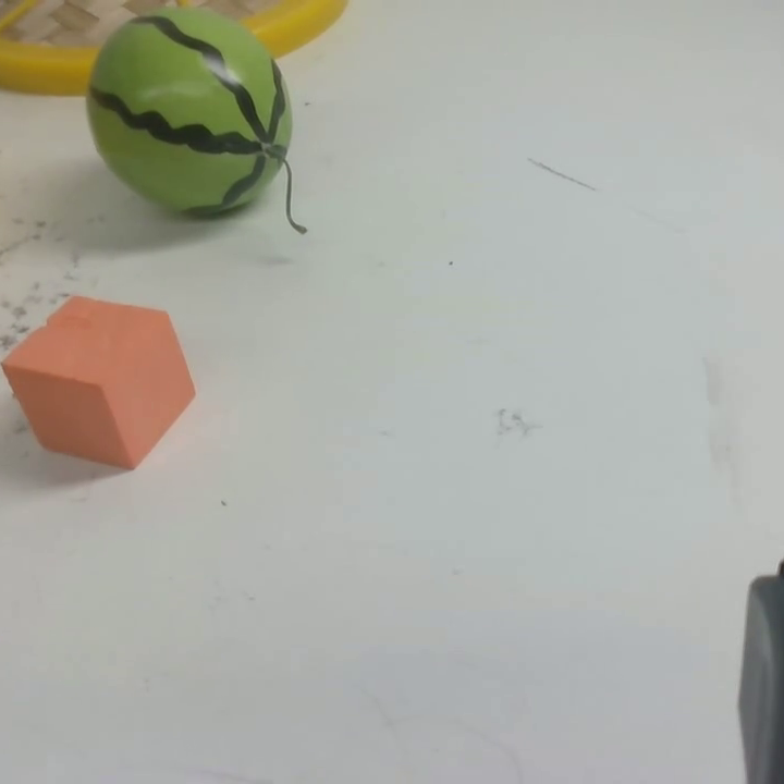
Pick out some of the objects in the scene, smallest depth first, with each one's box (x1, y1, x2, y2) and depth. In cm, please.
orange cube: [2, 297, 195, 469]; 28.2 cm
green toy watermelon: [87, 8, 306, 233]; 35.7 cm

